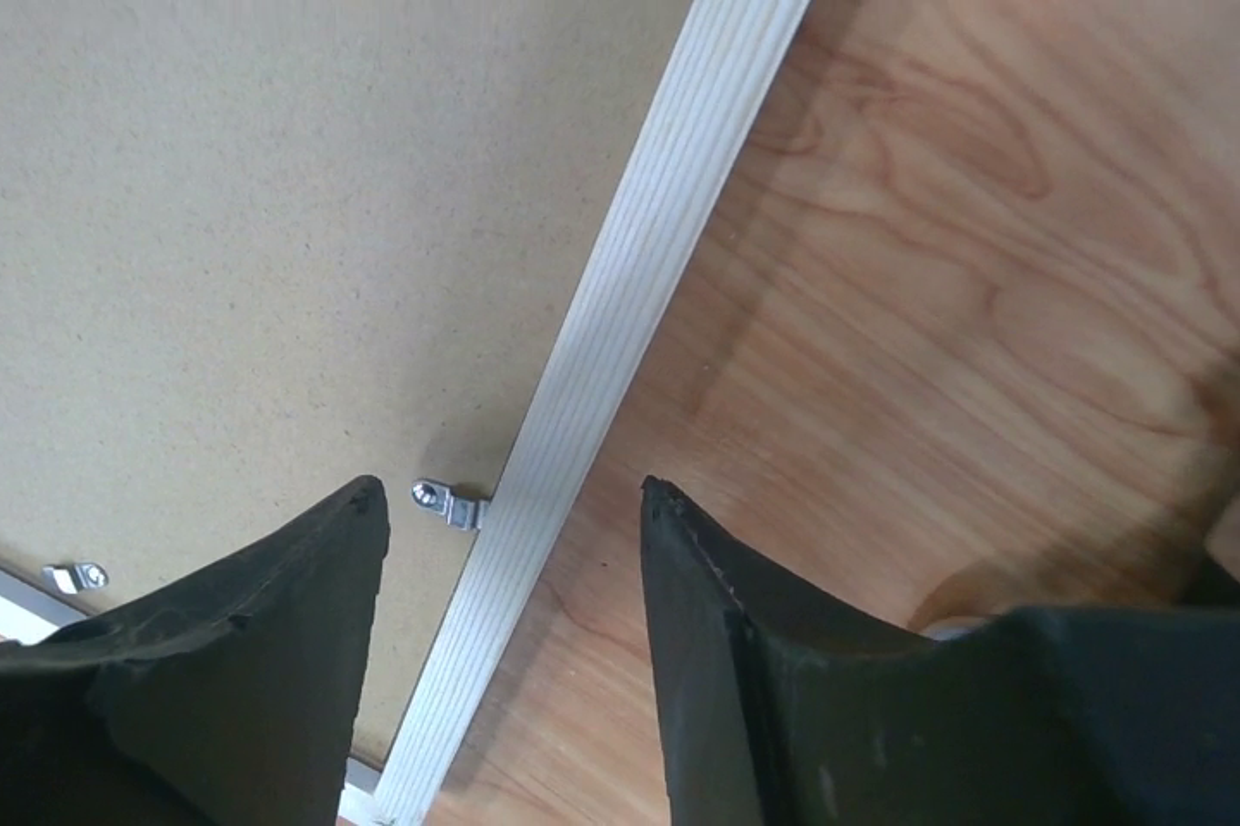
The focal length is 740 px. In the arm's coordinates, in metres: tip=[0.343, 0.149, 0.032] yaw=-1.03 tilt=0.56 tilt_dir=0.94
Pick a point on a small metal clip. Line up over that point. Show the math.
Small metal clip: pixel (76, 577)
Going straight down, the gripper lands at: (509, 488)
Offset right in the image ≈ -0.132 m
Offset up in the image ≈ -0.048 m
Image right, in the arm's axes = (cos(yaw), sin(yaw)) = (cos(-1.03), sin(-1.03)) = (0.515, -0.857)
Image up, in the arm's axes = (-sin(yaw), cos(yaw)) = (0.857, 0.515)
Move = offset right * image right + offset up * image up = -0.132 * (0.515, -0.857) + (-0.048) * (0.857, 0.515) = (-0.109, 0.088) m
New position = tip + move = (0.343, 0.149) + (-0.109, 0.088) = (0.234, 0.237) m
Length of the move = sqrt((-0.109)^2 + 0.088^2) = 0.140 m
Lined up already (within 0.02 m)? 0.140 >= 0.02, so no
